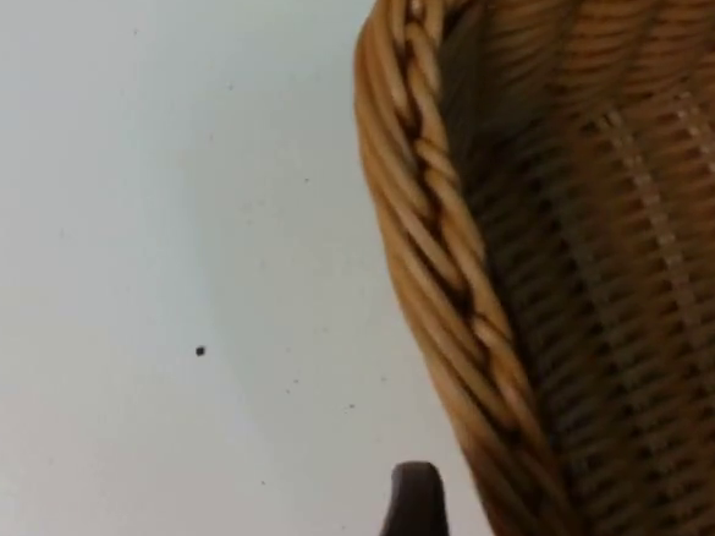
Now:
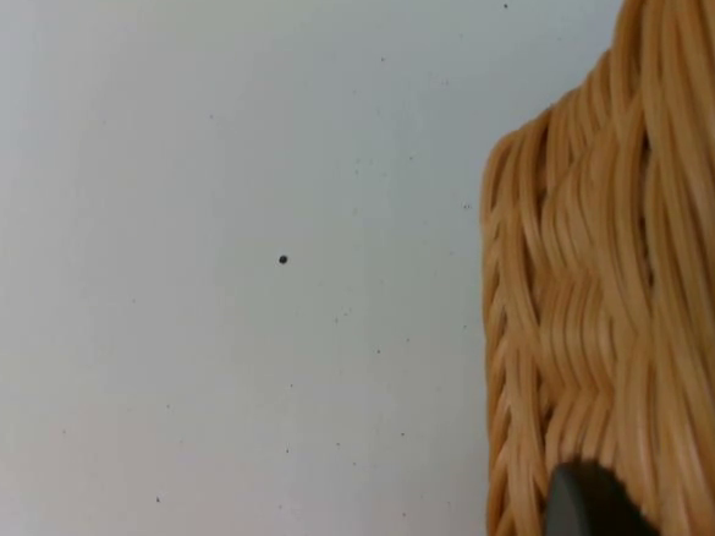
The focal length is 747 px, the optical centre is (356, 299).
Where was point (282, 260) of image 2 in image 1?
[200, 351]
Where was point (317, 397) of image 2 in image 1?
[294, 485]
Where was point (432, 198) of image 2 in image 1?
[349, 213]
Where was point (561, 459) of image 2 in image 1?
moved
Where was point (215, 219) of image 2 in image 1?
[110, 338]
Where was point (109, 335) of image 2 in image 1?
[41, 505]
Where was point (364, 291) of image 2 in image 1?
[308, 348]
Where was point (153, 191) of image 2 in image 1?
[32, 336]
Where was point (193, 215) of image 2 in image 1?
[84, 344]
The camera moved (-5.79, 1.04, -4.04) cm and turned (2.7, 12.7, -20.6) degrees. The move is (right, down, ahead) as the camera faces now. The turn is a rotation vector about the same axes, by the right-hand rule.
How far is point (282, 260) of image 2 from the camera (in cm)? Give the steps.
Same point in image 1: (200, 351)
Lens distortion: small
Without the rotation = (200, 351) rotated by (-2.7, -12.7, 20.6) degrees = (3, 297)
Parallax in x = 3 - 282 = -279 px
Pixels from centre = 3 - 356 = -353 px
Depth = (focal length * move right - pixels from centre * move ahead) / parallax = (747 * (-5.79) - (-353) * (-4.04)) / (-279) = (-4325.13 - 1426.12) / (-279) = -5751.25 / (-279) = 20.6 cm
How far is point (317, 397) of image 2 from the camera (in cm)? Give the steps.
Same point in image 1: (294, 485)
Lens distortion: small
Without the rotation = (294, 485) rotated by (-2.7, -12.7, 20.6) degrees = (49, 466)
Parallax in x = 49 - 317 = -268 px
Pixels from centre = 49 - 356 = -307 px
Depth = (focal length * move right - pixels from centre * move ahead) / parallax = (747 * (-5.79) - (-307) * (-4.04)) / (-268) = (-4325.13 - 1240.28) / (-268) = -5565.41 / (-268) = 20.8 cm
